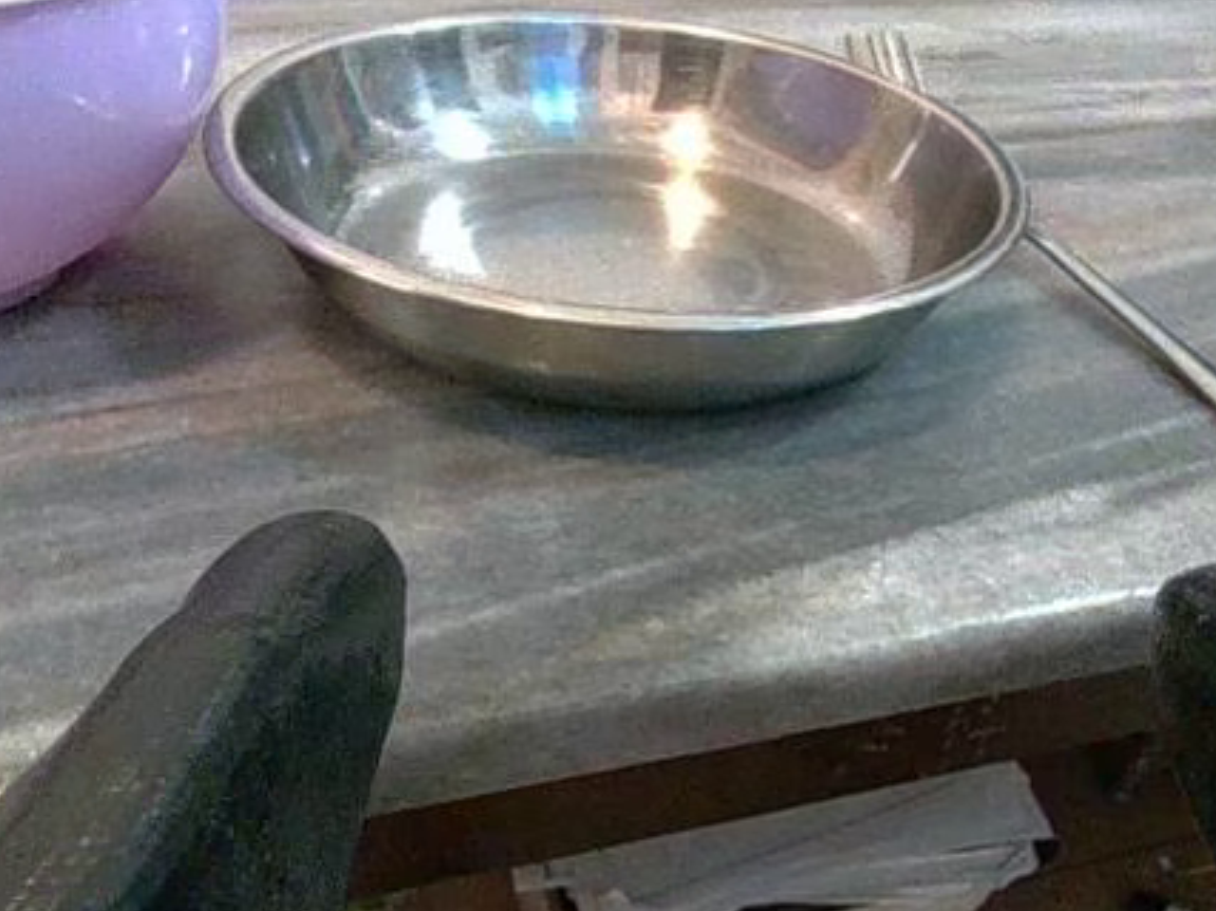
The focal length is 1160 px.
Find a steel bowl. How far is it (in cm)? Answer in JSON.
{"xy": [570, 209], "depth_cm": 26.3}
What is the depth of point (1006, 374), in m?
0.239
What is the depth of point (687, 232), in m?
0.264
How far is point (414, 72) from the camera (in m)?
0.258
